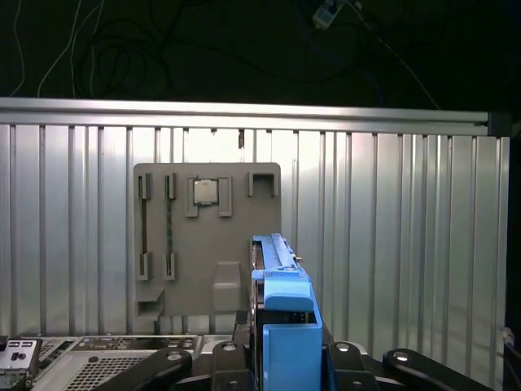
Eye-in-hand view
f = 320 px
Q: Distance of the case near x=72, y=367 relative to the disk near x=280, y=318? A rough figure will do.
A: That's roughly 36 centimeters.
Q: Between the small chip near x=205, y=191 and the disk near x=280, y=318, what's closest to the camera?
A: Pretty sure it's the disk.
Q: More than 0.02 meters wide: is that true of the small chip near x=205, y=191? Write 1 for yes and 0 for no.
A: 1
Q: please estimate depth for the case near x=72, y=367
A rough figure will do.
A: Somewhere near 36 centimeters.
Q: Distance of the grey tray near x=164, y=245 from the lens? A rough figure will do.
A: 45 centimeters or so.
